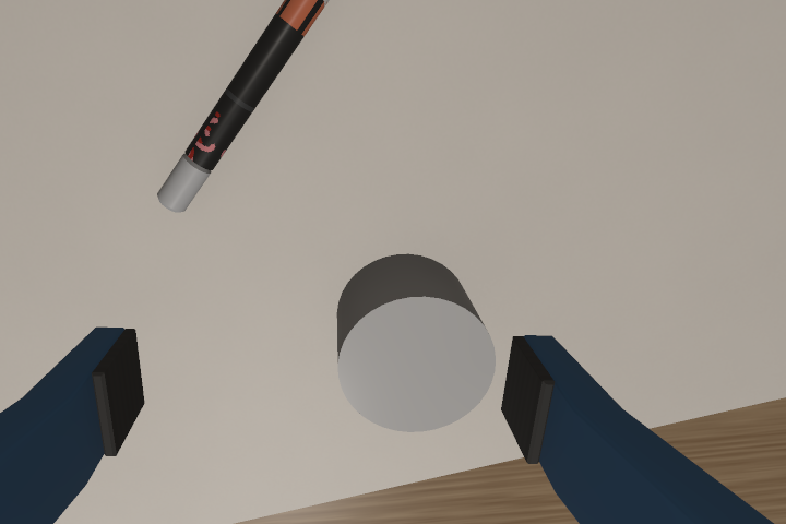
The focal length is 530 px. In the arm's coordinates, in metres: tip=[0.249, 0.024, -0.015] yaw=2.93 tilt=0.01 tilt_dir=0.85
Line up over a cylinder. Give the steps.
Cylinder: pixel (412, 345)
Where the gripper would land: (325, 298)
Offset right in the image ≈ 0.020 m
Offset up in the image ≈ 0.001 m
Image right, in the arm's axes = (cos(yaw), sin(yaw)) = (cos(2.93), sin(2.93)) = (-0.978, 0.210)
Image up, in the arm's axes = (-sin(yaw), cos(yaw)) = (-0.210, -0.978)
Move = offset right * image right + offset up * image up = 0.020 * (-0.978, 0.210) + 0.001 * (-0.210, -0.978) = (-0.020, 0.003) m
New position = tip + move = (0.249, 0.024) + (-0.020, 0.003) = (0.229, 0.027) m
Length of the move = sqrt((-0.020)^2 + 0.003^2) = 0.02022 m
Lined up before the move (within 0.02 m)? 0.02022 >= 0.02, so no
